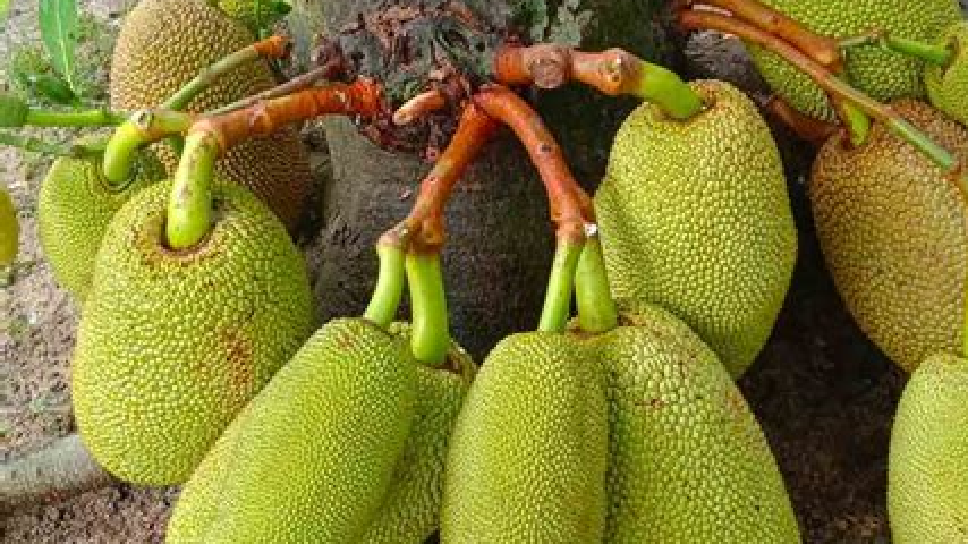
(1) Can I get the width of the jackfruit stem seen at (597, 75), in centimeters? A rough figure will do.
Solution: 4 centimeters
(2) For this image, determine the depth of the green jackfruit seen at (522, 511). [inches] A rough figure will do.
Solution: 78 inches
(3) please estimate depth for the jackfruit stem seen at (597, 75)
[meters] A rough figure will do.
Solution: 2.11 meters
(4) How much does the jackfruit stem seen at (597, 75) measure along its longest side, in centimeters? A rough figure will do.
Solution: 20 centimeters
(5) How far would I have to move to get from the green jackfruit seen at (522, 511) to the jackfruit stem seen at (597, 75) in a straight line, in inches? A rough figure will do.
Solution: 17 inches
